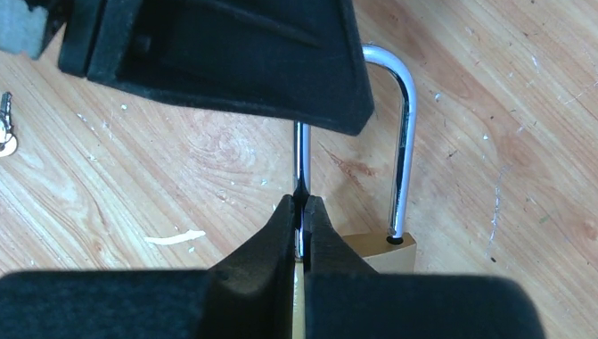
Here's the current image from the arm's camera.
Of the two, the surface at (399, 200) and the surface at (410, 312), which one is farther back? -> surface at (399, 200)
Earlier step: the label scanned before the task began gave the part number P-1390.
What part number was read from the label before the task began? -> The part number was P-1390.
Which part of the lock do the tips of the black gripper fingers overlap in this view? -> The metal shackle
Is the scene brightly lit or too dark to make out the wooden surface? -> Brightly lit
What is the depth value of the padlock at pixel (381, 252) in m? Digits only. -> 0.167
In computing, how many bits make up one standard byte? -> Eight bits
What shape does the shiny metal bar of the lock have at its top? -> It bends over in a rounded curve, like an upside-down U.
